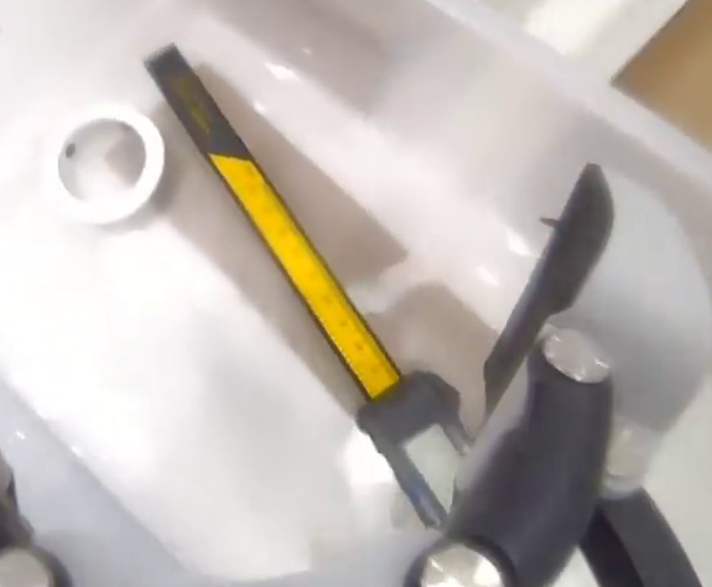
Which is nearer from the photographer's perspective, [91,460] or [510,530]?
[510,530]

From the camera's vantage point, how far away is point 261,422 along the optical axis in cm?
23.2

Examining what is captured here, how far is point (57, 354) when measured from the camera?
0.742ft

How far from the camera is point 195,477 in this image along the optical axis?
0.229 meters

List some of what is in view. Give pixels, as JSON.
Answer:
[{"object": "white ring", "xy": [114, 166]}]

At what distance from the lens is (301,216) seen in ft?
0.777

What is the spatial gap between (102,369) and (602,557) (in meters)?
0.189

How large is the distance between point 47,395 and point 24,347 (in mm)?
21

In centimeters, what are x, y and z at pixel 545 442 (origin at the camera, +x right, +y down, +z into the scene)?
(2.2, 1.7, 7.8)

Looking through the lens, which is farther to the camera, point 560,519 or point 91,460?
point 91,460

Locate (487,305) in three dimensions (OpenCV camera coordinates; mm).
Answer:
(48, 5, 243)

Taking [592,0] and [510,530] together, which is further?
[592,0]

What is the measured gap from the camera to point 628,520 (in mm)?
92

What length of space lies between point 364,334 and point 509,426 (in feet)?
0.485

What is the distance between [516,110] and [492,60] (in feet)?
0.067

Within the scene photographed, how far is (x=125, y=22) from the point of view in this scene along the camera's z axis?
234 millimetres

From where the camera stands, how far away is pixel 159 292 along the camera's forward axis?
9.09 inches

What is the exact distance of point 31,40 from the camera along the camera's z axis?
20.0cm
